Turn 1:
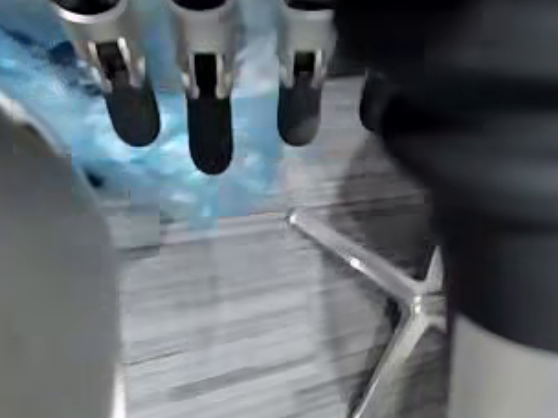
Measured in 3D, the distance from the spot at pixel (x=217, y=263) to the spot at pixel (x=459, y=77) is 65 cm.
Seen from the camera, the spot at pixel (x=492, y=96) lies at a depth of 6 cm.
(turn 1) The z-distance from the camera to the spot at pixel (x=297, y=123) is 17 cm.
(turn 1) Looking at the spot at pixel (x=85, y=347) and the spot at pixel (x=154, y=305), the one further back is the spot at pixel (x=154, y=305).
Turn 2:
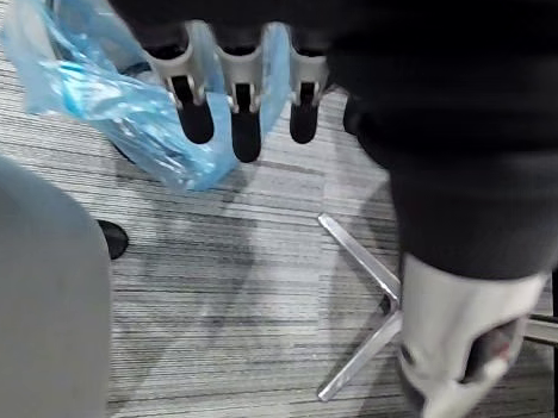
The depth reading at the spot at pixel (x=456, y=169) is 6 cm.
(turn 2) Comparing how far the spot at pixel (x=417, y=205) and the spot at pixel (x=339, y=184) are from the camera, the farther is the spot at pixel (x=339, y=184).
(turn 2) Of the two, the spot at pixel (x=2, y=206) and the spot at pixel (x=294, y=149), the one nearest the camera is the spot at pixel (x=2, y=206).
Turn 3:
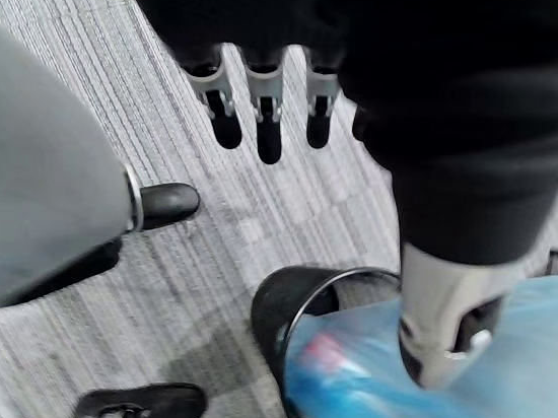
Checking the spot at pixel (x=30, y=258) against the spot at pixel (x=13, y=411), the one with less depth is the spot at pixel (x=30, y=258).
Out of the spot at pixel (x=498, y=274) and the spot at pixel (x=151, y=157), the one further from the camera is the spot at pixel (x=151, y=157).
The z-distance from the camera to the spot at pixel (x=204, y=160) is 55 cm.
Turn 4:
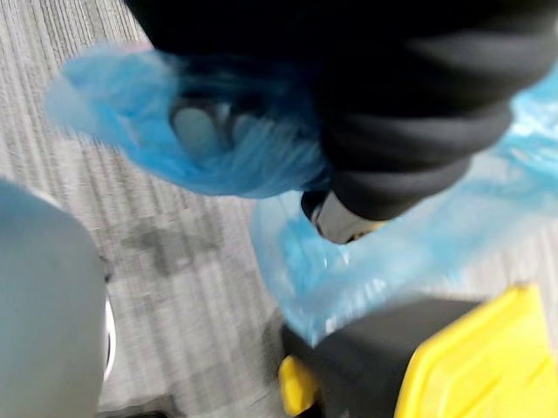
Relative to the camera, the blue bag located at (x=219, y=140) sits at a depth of 9 cm.
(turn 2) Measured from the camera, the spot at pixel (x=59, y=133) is 52 cm away.
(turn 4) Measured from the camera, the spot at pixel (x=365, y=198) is 7 cm away.
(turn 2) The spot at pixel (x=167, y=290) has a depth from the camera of 55 cm.
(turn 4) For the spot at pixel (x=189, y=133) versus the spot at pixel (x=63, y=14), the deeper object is the spot at pixel (x=63, y=14).
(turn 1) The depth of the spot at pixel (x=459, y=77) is 6 cm.
